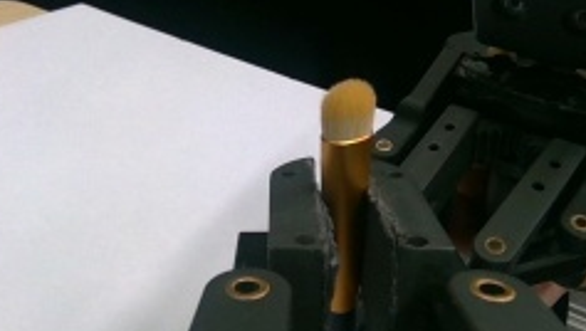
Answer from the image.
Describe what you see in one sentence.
A small brush with light bristles and a gold-coloured ferrule is held upright between black gripper fingers, with a white sheet behind it on the left.
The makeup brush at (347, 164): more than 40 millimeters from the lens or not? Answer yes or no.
yes
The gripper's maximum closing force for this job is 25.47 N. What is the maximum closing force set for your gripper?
25.47 N
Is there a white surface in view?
Yes, there is a white surface on the left.
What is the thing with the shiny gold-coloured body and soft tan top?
It is a makeup brush.
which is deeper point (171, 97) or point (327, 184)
point (171, 97)
